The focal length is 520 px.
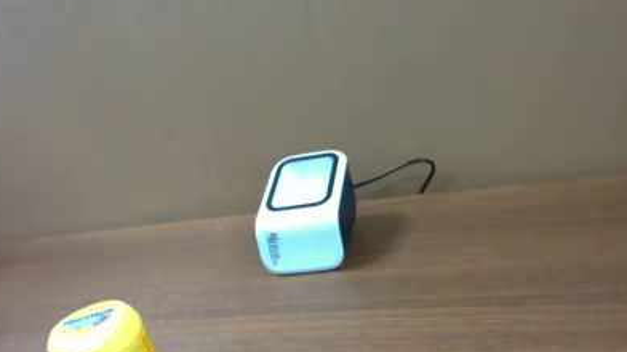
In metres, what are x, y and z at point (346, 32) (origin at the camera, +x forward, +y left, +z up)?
(0.609, -0.040, 0.164)

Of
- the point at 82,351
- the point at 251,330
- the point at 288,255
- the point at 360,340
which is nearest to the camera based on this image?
the point at 82,351

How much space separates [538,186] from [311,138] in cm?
28.7

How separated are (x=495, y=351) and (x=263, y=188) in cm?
43.9

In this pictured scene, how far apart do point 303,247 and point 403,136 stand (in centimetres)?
20.5

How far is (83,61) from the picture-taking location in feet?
2.417

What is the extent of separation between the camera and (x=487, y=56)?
0.567 meters

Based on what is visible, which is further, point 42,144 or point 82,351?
point 42,144

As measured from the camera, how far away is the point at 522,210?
1.744 ft

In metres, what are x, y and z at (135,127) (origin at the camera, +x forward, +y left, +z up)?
(0.753, 0.241, 0.065)

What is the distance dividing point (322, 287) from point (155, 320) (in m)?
0.169

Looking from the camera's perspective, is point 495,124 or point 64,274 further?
point 64,274

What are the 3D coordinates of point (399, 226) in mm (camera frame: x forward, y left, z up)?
(574, -97, -57)

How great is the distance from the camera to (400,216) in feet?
1.951

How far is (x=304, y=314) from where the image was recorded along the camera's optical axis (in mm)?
465

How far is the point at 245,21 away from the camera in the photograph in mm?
645

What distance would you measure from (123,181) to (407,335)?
0.542 m

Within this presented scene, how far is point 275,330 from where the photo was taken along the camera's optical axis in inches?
17.85

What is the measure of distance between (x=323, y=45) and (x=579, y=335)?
42.6cm

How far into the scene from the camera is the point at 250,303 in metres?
0.510

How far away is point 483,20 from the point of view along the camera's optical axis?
55.4 cm

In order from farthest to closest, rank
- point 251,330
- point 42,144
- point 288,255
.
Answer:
1. point 42,144
2. point 288,255
3. point 251,330

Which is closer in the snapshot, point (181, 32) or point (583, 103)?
point (583, 103)
